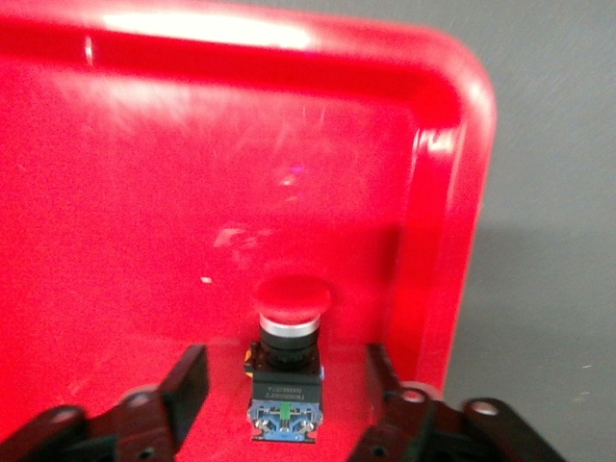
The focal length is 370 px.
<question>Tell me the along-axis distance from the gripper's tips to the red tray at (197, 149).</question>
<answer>About 1.1 in, forward only.</answer>
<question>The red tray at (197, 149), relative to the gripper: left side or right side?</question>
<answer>Left, no doubt.</answer>
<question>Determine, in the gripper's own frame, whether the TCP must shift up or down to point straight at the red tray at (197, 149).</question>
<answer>It's up.</answer>
